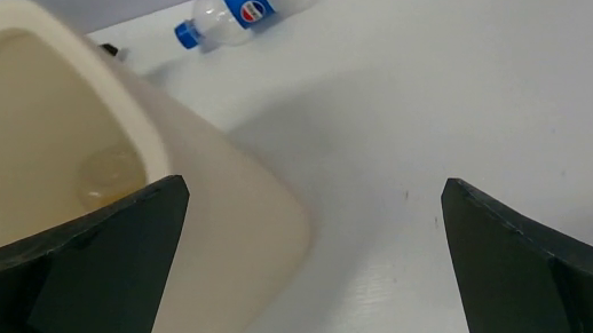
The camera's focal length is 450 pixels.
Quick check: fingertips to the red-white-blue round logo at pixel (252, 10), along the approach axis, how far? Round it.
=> 34 cm
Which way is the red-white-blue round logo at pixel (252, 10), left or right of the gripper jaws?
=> left
